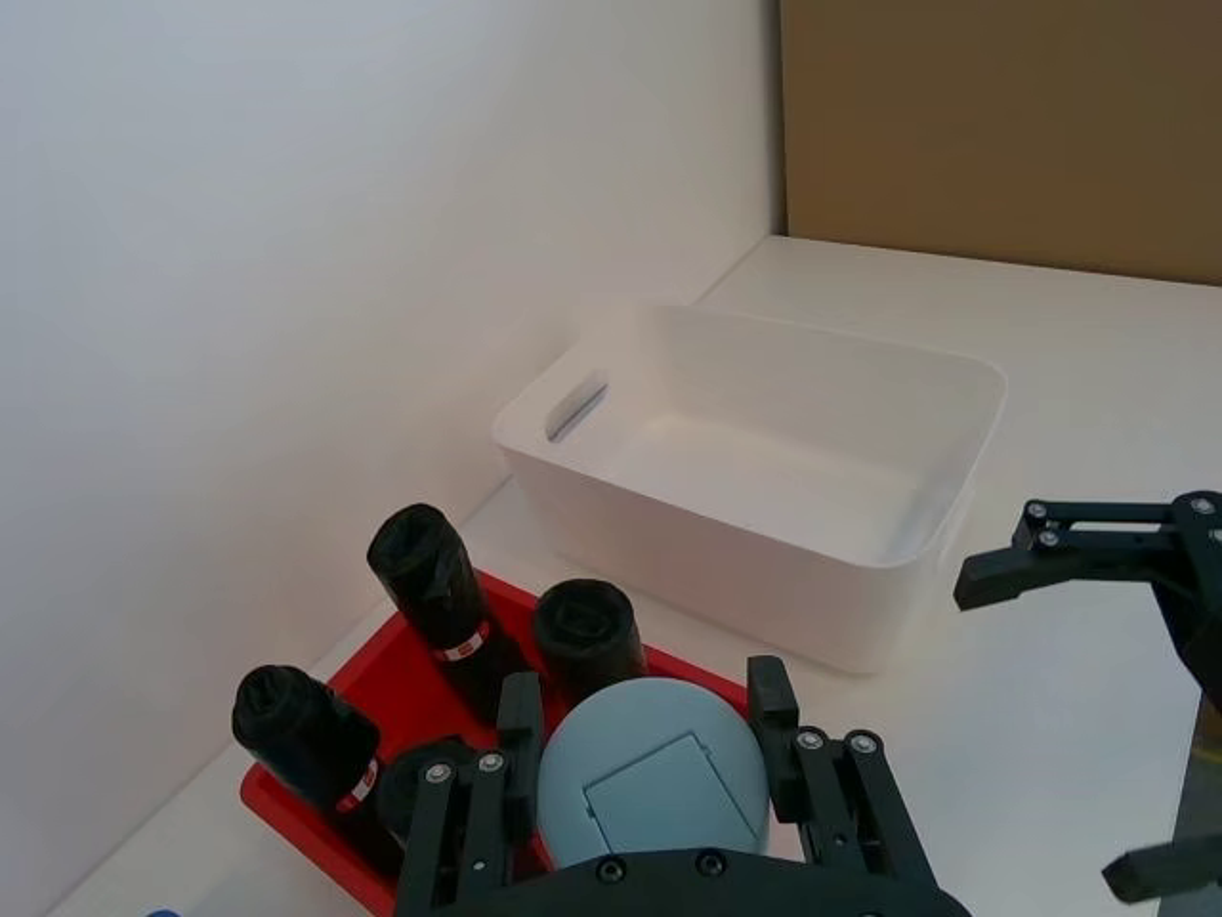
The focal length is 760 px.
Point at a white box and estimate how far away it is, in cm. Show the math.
Position in the image: (760, 472)
Edges: (681, 605), (780, 322)
Size in pixels = √((780 − 681)² + (605 − 322)²) = 300 px
Physical size ≈ 21.7 cm
Distance = focal length × physical size ÷ size in pixels = 760 × 21.7 ÷ 300 = 55.0 cm
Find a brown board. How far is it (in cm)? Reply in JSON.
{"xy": [1033, 132], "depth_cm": 71.3}
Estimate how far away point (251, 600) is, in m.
0.484
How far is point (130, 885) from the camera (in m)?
0.439
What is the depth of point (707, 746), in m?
0.166
